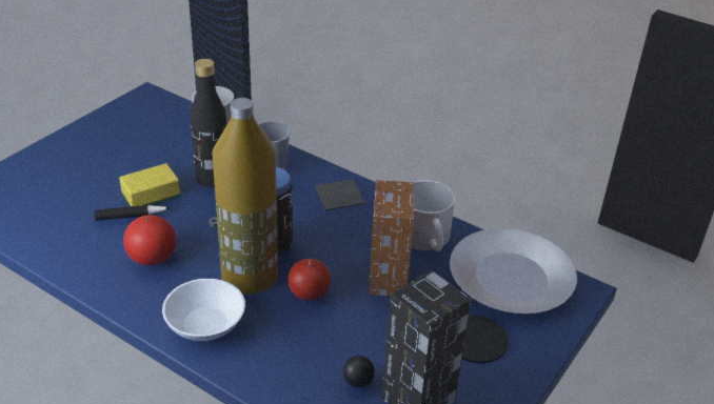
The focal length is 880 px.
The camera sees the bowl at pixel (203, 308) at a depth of 1.31 m.
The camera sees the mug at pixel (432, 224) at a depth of 1.41 m.
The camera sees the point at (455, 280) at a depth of 1.36 m.
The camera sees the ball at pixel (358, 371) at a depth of 1.18 m.
